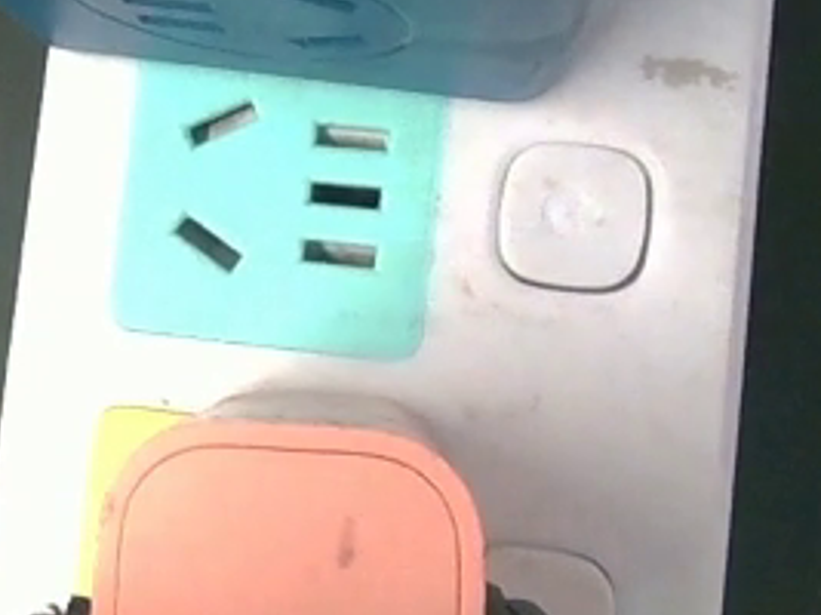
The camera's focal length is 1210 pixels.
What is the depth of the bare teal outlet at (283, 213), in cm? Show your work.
Physical size ≈ 3.5 cm
Opposite edges: (120, 194), (432, 232)
Apparent size = √((432 - 120)² + (232 - 194)²) = 314 px
Distance = focal length · physical size / apparent size = 1210 · 3.5 / 314 = 13.5 cm
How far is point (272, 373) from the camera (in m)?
0.131
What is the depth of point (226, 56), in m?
0.125
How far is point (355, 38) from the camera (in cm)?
11.1
